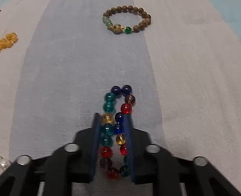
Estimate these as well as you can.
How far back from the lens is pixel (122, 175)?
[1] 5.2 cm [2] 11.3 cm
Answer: 2
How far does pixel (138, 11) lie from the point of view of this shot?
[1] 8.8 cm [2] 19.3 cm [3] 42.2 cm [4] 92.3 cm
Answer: 2
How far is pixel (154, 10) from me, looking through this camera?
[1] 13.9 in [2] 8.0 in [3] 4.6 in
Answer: 2
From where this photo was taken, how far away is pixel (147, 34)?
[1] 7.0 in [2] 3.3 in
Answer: 1
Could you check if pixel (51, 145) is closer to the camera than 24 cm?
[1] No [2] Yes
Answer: 2
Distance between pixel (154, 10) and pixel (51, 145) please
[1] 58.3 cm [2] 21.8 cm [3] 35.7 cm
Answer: 2
